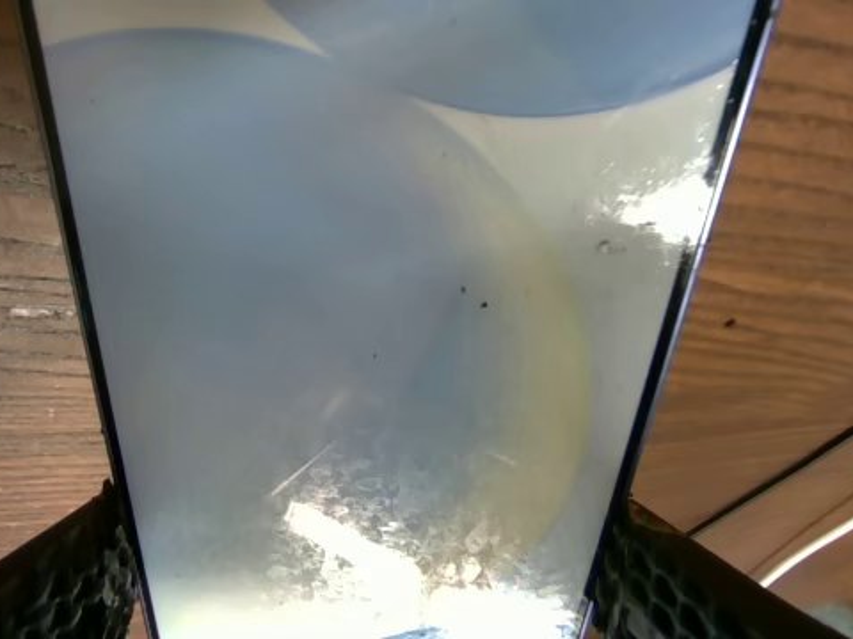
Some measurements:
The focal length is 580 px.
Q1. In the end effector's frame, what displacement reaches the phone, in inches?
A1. right by 0.1 / up by 2.2 / back by 0.1

